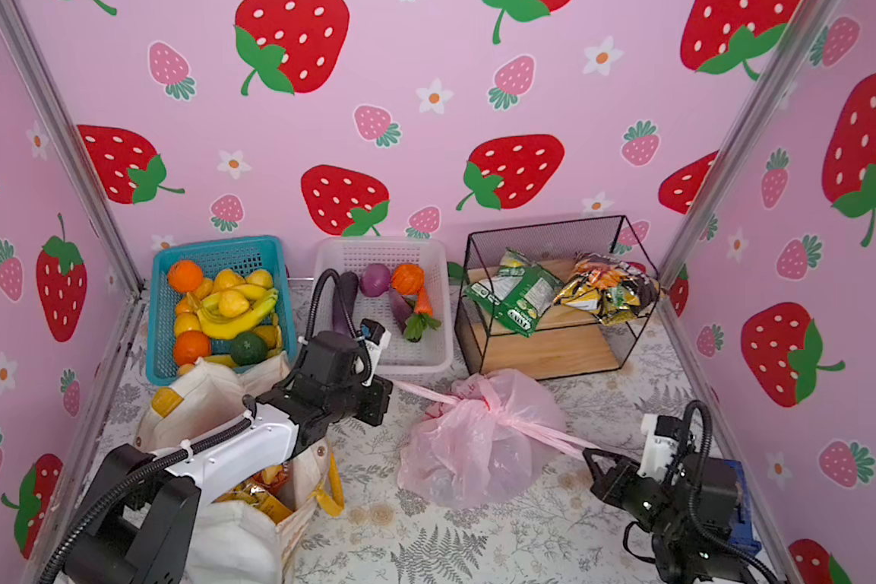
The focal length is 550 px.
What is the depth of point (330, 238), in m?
1.199
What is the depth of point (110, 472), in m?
0.484
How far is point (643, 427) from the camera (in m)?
0.784
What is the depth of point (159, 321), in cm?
105.9
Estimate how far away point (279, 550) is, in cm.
73.1
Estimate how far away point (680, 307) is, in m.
1.227
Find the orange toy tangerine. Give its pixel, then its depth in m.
(185, 277), 1.142 m
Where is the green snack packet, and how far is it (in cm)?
(519, 293), 93.9 cm
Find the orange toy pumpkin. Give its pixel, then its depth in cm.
(408, 277), 116.3 cm
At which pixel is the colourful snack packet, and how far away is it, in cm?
(615, 290), 92.4 cm
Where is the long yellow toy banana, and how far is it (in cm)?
(211, 315), 111.7 cm
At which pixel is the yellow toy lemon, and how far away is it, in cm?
(232, 303), 108.5 cm
